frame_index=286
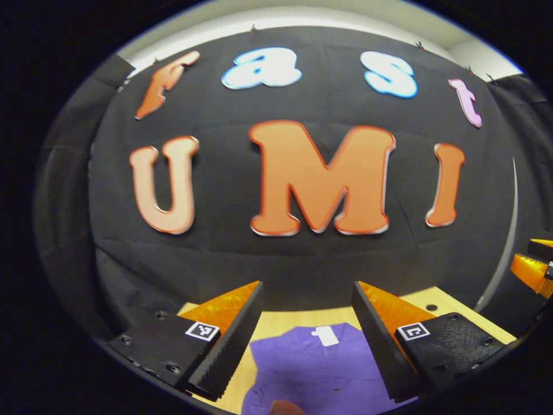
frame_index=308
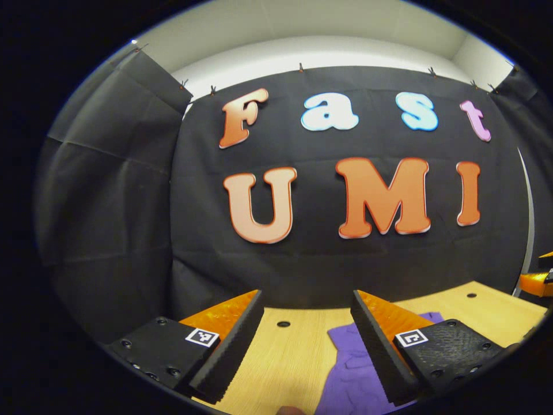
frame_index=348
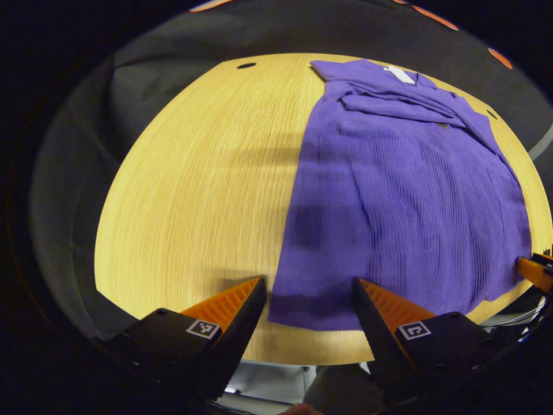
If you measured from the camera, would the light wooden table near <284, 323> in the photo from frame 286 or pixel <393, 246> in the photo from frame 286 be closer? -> pixel <393, 246> in the photo from frame 286
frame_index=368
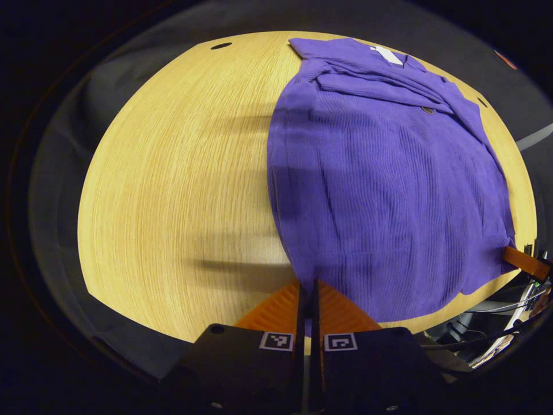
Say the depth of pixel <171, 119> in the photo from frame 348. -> about 299 millimeters
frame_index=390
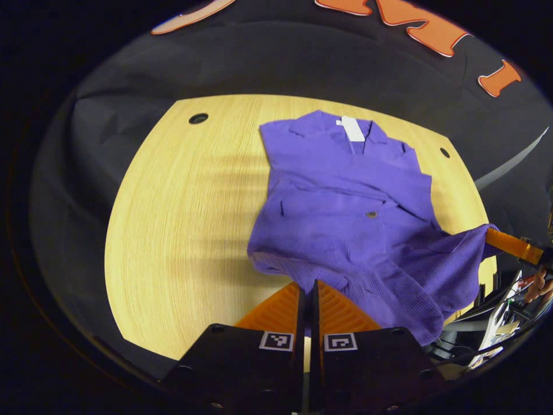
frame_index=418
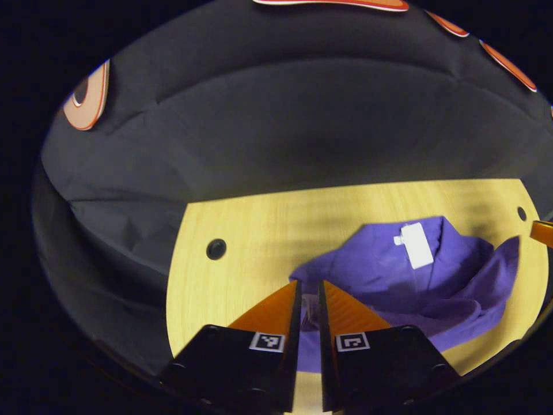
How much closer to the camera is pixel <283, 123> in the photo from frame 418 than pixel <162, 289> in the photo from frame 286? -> 393 millimeters
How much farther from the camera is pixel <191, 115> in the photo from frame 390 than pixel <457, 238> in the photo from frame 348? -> 337 millimeters
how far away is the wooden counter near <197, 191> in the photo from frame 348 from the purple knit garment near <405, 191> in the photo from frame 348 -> about 227 millimeters
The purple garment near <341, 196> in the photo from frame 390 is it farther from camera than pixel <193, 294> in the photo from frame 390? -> yes
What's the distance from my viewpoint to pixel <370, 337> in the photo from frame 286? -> about 69 millimeters
